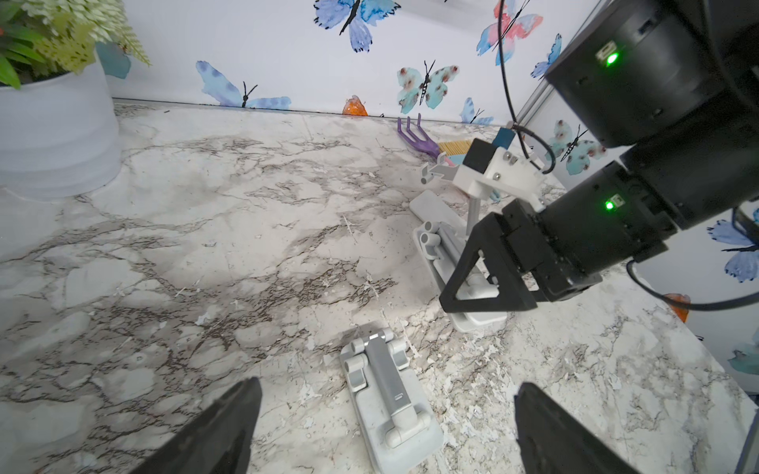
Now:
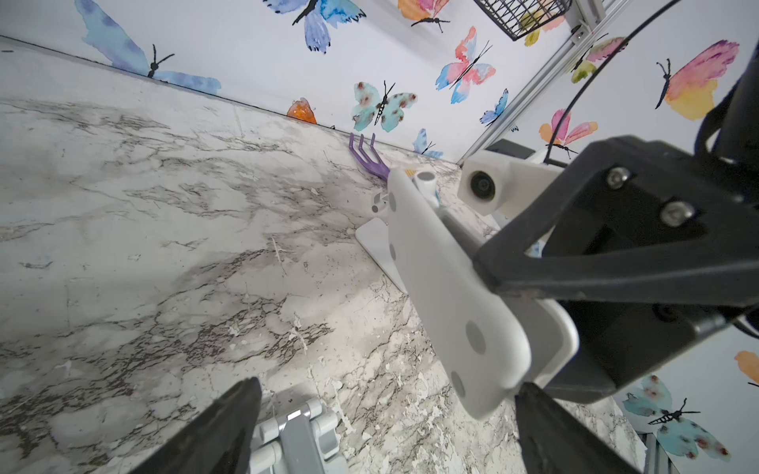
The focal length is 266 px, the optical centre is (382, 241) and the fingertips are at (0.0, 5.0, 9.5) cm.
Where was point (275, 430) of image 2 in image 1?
[362, 345]
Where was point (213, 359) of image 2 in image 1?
[315, 301]
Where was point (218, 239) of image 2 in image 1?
[306, 220]
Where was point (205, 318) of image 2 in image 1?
[306, 274]
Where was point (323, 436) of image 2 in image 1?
[396, 354]
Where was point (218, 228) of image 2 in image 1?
[305, 212]
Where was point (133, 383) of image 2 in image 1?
[271, 314]
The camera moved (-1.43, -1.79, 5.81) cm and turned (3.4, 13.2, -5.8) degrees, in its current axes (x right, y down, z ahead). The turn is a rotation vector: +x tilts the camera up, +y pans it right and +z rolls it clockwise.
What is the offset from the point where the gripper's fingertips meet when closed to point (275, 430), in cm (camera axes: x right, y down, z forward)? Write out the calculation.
Same point in image 1: (362, 345)
Lens distortion: small
With the camera's turn undone = (362, 345) rotated by (-3.4, -13.2, 5.8) degrees = (284, 364)
Disparity in y = 364 - 430 = -66 px
Pixels from centre = 364 - 241 = 123 px
Depth = (focal length · move down - pixels from centre · move ahead) / disparity = (266 · (-1.79) - 123 · 5.81) / (-66) = (-476.14 - 714.63) / (-66) = -1190.77 / (-66) = 18.0 cm
Right of the camera ≈ -7.3 cm
Down from the camera ≈ 12.0 cm
From the fingertips = (right, down, depth) - fingertips = (-7.3, 12.0, 18.0) - (0.0, 5.0, 9.5) = (-7.3, 7.0, 8.5) cm
Between the fingers? no
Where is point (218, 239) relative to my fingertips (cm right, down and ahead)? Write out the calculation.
Same point in image 1: (306, 220)
Lens distortion: small
With the camera's turn undone = (306, 220) rotated by (-3.4, -13.2, 5.8) degrees = (236, 223)
Disparity in x = 236 - 218 = 18 px
Pixels from centre = 236 - 382 = -146 px
Depth = (focal length · move right - pixels from centre · move ahead) / disparity = (266 · (-1.43) - (-146) · 5.81) / 18 = (-380.38 - (-848.26)) / 18 = 467.88 / 18 = 26.0 cm
Right of the camera = (x - centre x) · depth / focal length = (218 - 382) · 26.0 / 266 = -16.0 cm
Down from the camera = (y - centre y) · depth / focal length = (239 - 241) · 26.0 / 266 = -0.2 cm
From the fingertips = (right, down, depth) - fingertips = (-16.0, -0.2, 26.0) - (0.0, 5.0, 9.5) = (-16.0, -5.2, 16.5) cm
Between the fingers? no
